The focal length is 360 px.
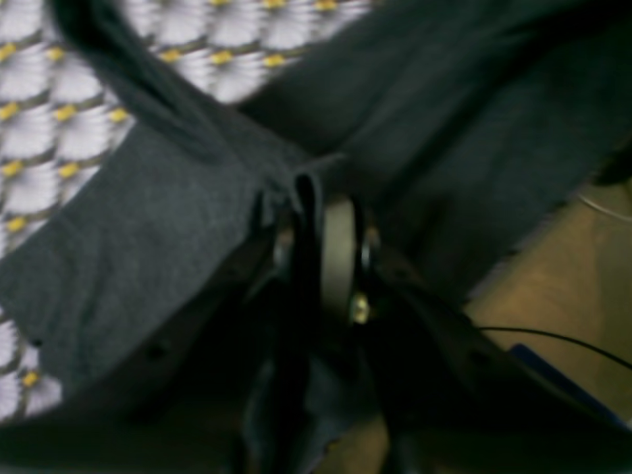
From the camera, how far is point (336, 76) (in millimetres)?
180

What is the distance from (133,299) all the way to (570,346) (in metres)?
1.294

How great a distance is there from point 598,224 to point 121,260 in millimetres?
1278

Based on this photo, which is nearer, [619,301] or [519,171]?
[519,171]

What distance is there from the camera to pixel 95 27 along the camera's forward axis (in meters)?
0.184

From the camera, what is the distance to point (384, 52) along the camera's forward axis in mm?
179

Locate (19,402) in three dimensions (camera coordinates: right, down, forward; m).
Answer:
(-0.168, 0.094, 0.200)

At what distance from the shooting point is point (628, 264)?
3.477 feet

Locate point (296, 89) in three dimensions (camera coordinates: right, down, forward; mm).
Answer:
(-10, -76, 184)

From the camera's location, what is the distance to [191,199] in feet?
0.571

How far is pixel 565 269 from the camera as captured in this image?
3.491ft

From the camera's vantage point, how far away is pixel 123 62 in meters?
0.186

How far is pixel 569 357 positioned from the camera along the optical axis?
1.087 metres

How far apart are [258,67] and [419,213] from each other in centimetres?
11.4

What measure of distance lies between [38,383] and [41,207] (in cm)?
10.0

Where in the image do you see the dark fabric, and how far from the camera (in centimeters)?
(153, 237), 17.7 centimeters

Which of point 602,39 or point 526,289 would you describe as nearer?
point 602,39
